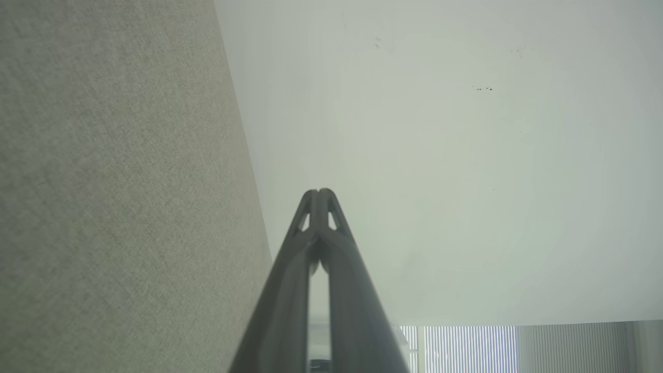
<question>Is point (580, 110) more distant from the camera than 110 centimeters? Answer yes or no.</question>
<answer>No.</answer>
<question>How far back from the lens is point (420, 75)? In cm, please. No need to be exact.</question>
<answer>47 centimeters.</answer>
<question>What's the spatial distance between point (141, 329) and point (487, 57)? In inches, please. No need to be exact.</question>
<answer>24 inches.</answer>
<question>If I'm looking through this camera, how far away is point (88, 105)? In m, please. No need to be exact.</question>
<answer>0.13 meters.</answer>
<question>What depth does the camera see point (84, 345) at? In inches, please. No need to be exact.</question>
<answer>5 inches.</answer>
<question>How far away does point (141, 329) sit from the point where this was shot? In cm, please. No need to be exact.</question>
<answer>17 centimeters.</answer>
